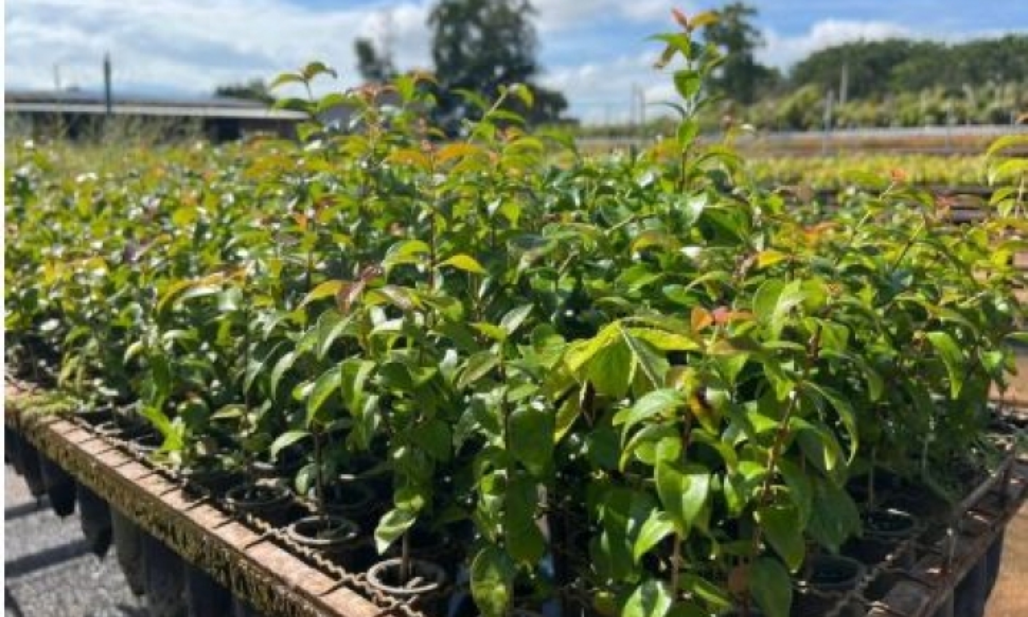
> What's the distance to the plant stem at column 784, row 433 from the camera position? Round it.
101 cm.
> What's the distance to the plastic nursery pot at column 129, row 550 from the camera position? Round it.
154 cm.
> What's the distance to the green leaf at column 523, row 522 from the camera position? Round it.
107 cm.
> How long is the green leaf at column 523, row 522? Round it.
6 cm.
